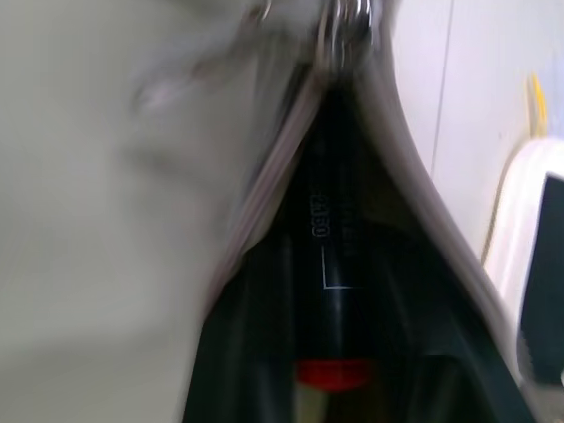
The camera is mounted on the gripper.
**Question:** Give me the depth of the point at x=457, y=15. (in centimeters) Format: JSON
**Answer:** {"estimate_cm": 30.7}

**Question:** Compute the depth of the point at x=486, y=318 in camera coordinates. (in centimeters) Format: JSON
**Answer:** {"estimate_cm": 6.3}

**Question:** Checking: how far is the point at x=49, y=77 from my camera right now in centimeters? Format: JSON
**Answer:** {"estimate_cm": 11.7}

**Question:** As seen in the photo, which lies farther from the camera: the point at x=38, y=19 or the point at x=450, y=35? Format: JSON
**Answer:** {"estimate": "point at x=450, y=35"}

